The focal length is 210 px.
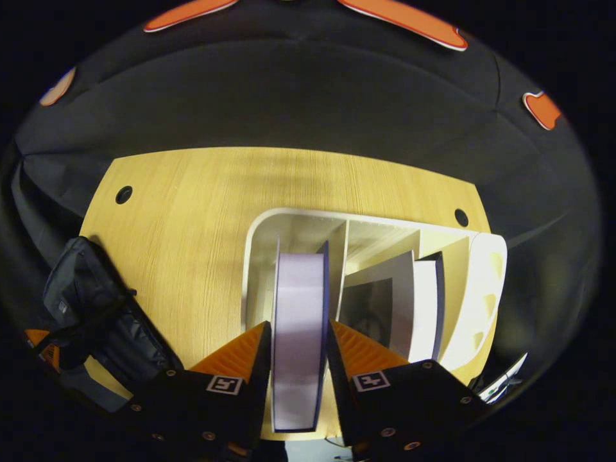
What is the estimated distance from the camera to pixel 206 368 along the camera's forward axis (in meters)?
0.072

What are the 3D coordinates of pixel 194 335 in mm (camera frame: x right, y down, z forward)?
(-189, 200, 267)

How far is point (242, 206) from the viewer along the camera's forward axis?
1.192 ft

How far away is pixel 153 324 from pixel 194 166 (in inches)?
15.01

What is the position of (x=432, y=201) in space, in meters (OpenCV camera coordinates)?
(0.306, -0.082, 0.432)

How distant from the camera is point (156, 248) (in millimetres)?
316

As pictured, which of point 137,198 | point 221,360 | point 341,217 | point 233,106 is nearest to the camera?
point 221,360

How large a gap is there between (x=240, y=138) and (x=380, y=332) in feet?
1.440

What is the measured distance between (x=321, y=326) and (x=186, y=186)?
40.3 cm

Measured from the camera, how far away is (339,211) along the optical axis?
0.386 metres

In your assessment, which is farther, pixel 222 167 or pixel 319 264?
pixel 222 167

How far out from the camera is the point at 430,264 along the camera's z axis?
135 millimetres

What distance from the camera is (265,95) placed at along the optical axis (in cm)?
24.6

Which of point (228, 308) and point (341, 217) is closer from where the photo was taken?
point (341, 217)

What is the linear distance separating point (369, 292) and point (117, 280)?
1.441 feet

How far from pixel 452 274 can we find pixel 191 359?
43.7 centimetres

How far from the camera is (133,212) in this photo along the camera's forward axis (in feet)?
1.099

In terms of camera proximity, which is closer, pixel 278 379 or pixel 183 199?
pixel 278 379

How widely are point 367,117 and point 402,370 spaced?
1.216 feet

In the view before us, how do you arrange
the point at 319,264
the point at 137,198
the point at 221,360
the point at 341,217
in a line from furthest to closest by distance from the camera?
the point at 137,198, the point at 341,217, the point at 319,264, the point at 221,360

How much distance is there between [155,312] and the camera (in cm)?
26.8

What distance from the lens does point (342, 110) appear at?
28.0 cm

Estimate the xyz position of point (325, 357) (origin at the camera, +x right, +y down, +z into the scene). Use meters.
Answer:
(0.013, 0.092, 0.109)
